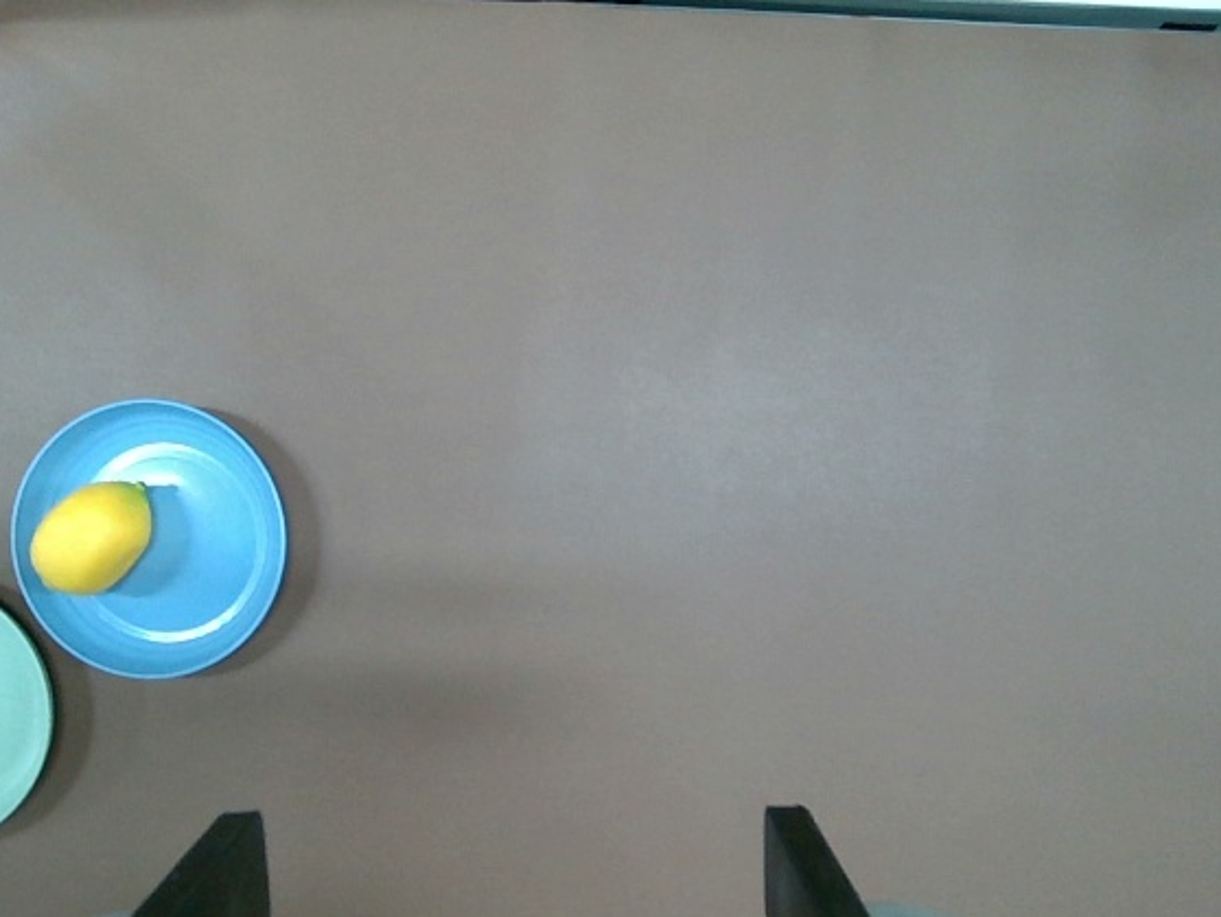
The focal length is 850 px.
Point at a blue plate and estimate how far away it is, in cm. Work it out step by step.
Location: (202, 589)
Opposite edges: (148, 401), (148, 677)
Size in pixels = 677 - 401 = 276 px
True size ≈ 19.7 cm
Depth = focal length · true size / size in pixels = 850 · 19.7 / 276 = 60.7 cm
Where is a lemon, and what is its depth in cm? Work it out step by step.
Location: (95, 535)
Opposite edges: (91, 484), (91, 592)
Size in pixels = 592 - 484 = 108 px
True size ≈ 7.3 cm
Depth = focal length · true size / size in pixels = 850 · 7.3 / 108 = 57.5 cm
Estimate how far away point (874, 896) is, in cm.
61.0
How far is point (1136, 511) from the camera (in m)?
0.597
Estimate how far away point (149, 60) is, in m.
0.614
